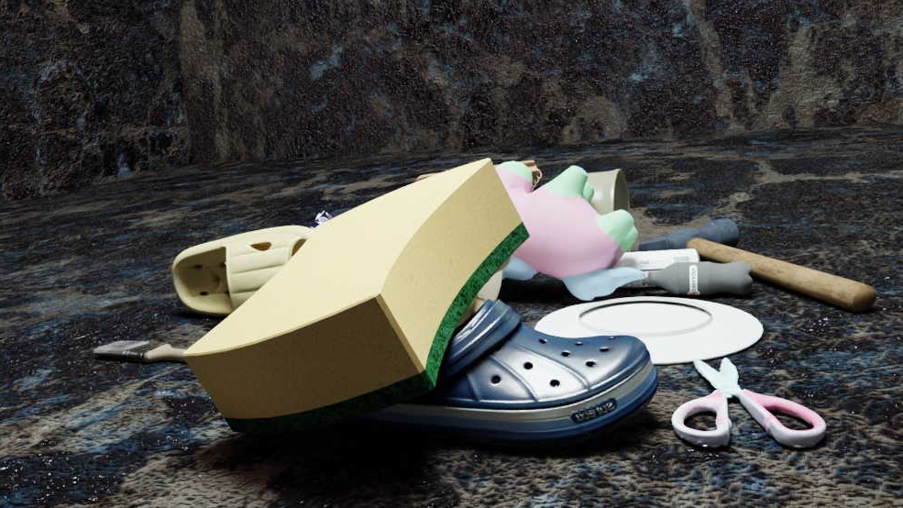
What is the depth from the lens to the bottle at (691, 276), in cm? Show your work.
Opposite edges: (629, 285), (751, 285)
Actual span across the view ≈ 13.2 cm
Span in pixels = 751 - 629 = 122 px
Focal length ≈ 840 px
Depth = focal length · actual span / span in pixels = 840 · 13.2 / 122 = 90.9 cm
